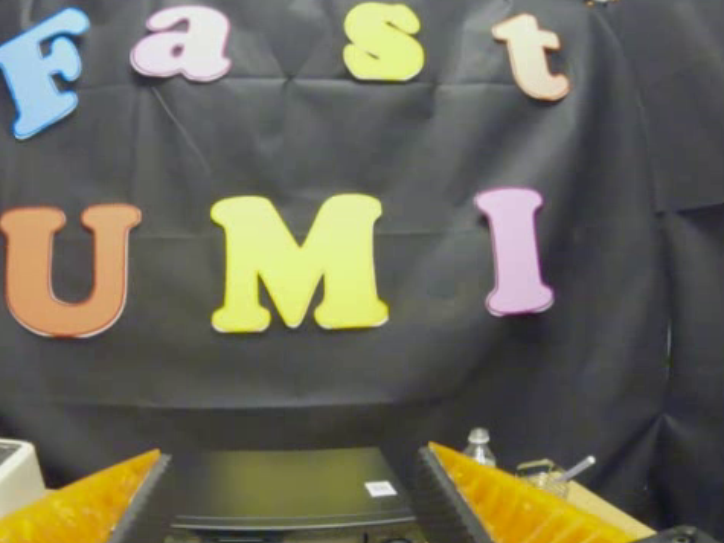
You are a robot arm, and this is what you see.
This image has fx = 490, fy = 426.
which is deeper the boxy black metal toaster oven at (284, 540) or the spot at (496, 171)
the spot at (496, 171)
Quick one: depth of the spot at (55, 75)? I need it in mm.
910 mm
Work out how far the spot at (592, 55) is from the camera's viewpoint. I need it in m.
1.188 m
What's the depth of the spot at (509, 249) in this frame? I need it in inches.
41.7 in
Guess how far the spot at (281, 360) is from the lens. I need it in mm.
937 mm
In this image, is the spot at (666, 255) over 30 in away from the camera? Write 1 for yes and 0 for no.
1
